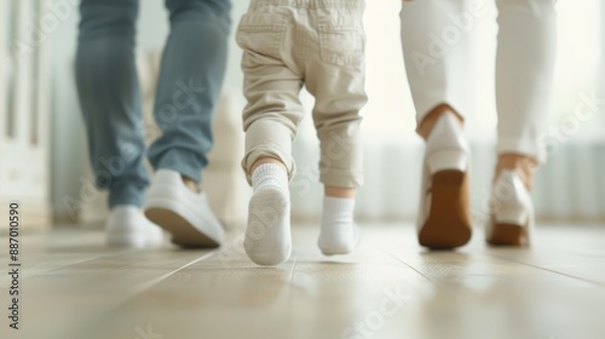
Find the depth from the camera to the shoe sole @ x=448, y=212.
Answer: About 5.4 ft.
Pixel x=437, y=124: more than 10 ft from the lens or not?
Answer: Nope.
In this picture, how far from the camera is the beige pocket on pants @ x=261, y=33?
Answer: About 4.8 ft.
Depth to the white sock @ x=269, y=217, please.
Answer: About 4.3 ft.
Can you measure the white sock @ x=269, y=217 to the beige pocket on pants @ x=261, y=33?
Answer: About 1.0 ft.
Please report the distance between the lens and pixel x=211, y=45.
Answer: About 5.6 ft.
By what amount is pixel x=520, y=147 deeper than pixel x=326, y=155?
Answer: About 0.8 ft.
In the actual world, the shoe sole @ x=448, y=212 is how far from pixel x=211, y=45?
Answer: About 1.6 ft.
